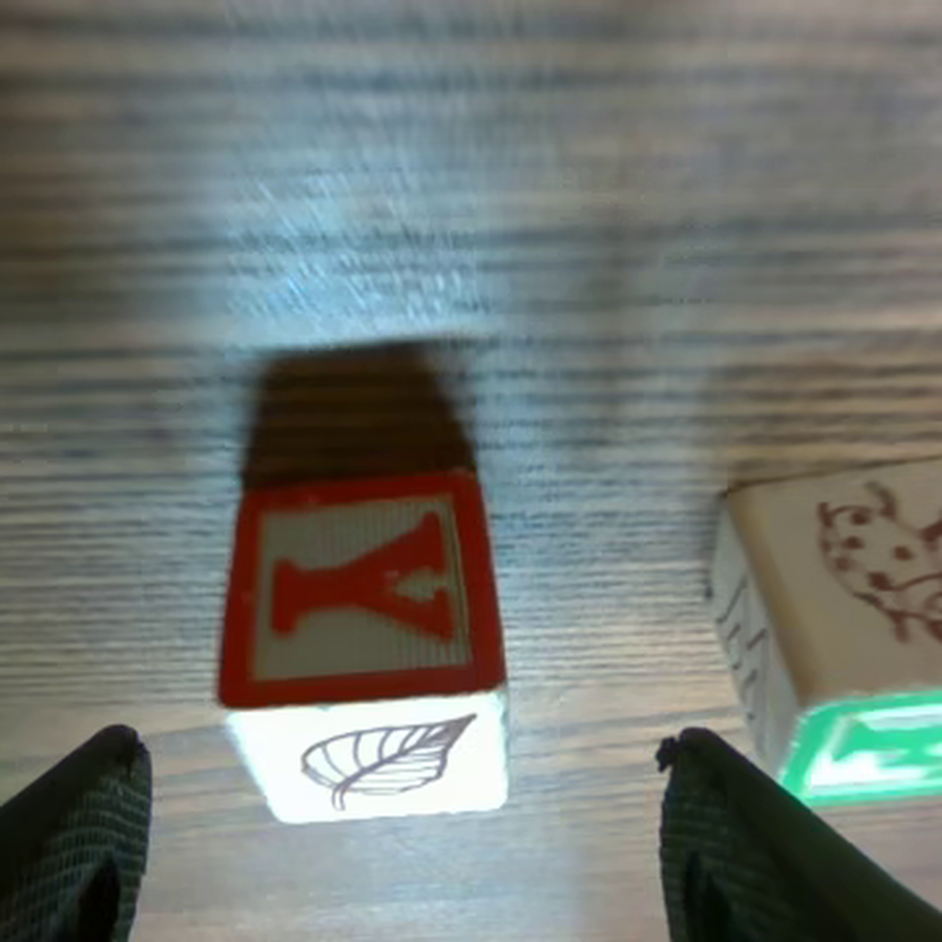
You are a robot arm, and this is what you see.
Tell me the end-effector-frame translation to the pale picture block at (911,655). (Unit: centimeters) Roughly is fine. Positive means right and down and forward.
[6, -2, 0]
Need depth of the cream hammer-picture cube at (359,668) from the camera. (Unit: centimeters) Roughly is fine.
9
